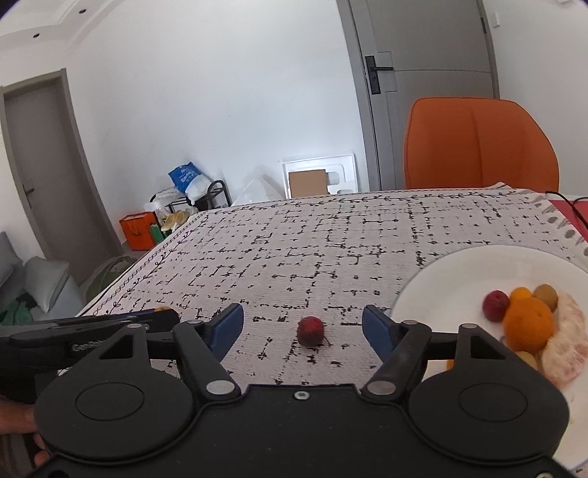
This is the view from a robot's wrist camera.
please estimate depth for the red fruit at (x=494, y=305)
Report lengths in millimeters.
173 millimeters.

how far away is pixel (x=103, y=251) from the camera in this shot
Report lengths in millimeters.
It's roughly 2206 millimeters from the lens.

I'd like the distance from the camera to pixel (x=495, y=215). Report lengths in millimeters.
Approximately 308 millimeters.

Q: distance between pixel (x=398, y=166) and pixel (x=480, y=268)? Report lengths in millimeters.
It comes to 1483 millimeters.

Tell me the distance from the camera to pixel (x=312, y=225). Report lengths in millimeters.
Pixel (x=312, y=225) sits about 392 millimeters away.

How far is pixel (x=312, y=225) to the red fruit at (x=494, y=305)? Report lengths in millimeters.
They're about 268 millimeters apart.

